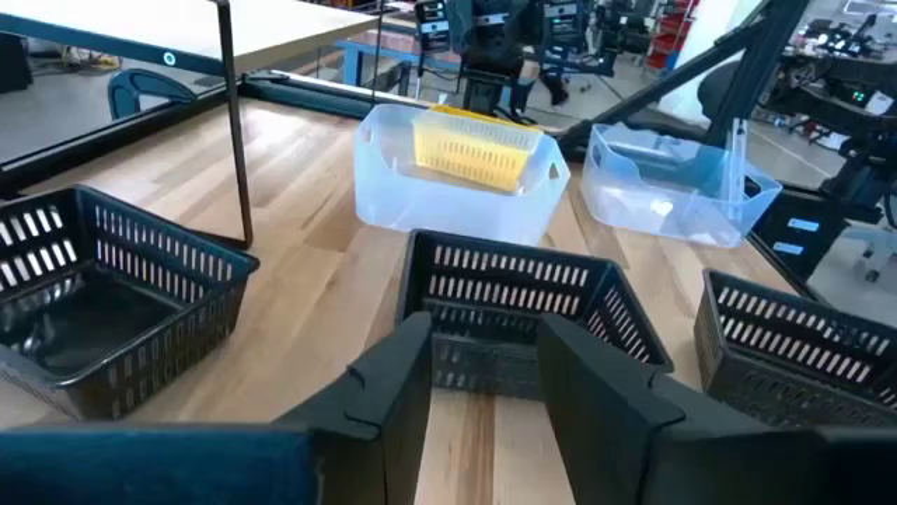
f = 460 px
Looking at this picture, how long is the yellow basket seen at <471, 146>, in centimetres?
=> 13.6 cm
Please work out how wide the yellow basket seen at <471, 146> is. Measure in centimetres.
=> 7.9 cm
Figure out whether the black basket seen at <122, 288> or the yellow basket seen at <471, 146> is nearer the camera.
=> The black basket
